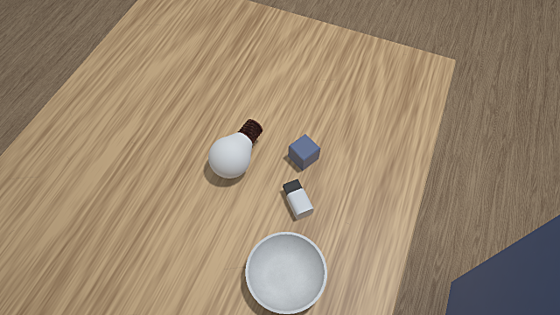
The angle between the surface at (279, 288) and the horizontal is 0 degrees.
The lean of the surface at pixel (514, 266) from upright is 0 degrees.
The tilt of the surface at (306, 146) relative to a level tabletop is 0 degrees.
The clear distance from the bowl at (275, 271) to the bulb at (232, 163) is 8.7 centimetres.
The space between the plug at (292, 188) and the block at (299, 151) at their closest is 2.1 centimetres.
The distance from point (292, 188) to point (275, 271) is 10.2 centimetres.
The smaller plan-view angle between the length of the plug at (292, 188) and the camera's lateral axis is 67 degrees.
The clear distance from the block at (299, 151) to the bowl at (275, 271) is 9.3 centimetres.
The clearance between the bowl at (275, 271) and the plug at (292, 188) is 2.5 centimetres.
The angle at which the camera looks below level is 60 degrees.
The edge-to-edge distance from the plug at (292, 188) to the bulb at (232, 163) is 4.9 centimetres.
